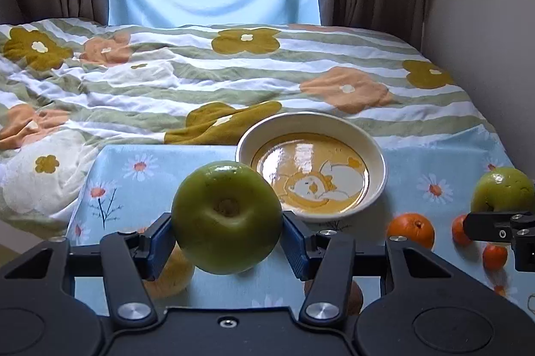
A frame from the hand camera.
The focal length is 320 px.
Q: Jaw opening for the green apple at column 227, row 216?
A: 1.7 inches.
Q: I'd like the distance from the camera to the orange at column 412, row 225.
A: 11.5 inches.
